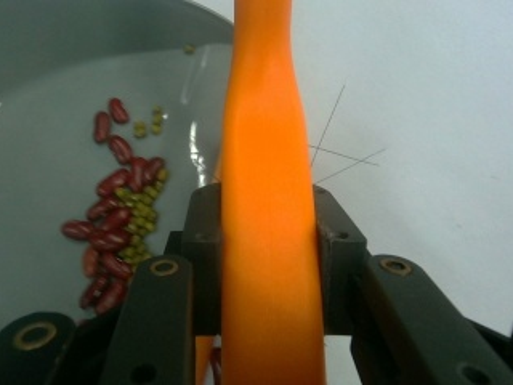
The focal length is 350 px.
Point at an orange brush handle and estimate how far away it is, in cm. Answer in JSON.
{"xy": [273, 347], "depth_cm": 7.3}
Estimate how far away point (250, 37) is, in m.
0.103
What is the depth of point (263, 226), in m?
0.082
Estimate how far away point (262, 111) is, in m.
0.094
